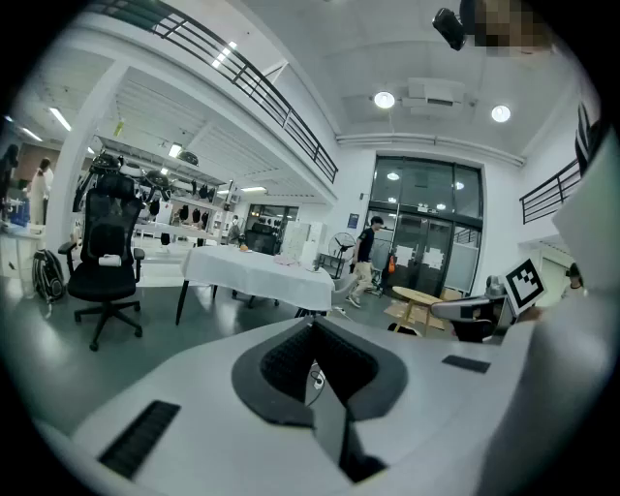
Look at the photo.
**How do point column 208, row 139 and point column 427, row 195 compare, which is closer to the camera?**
point column 208, row 139

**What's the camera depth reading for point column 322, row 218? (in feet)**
15.7 feet

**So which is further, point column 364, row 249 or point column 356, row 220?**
point column 356, row 220

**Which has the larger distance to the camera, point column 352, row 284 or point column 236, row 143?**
point column 236, row 143

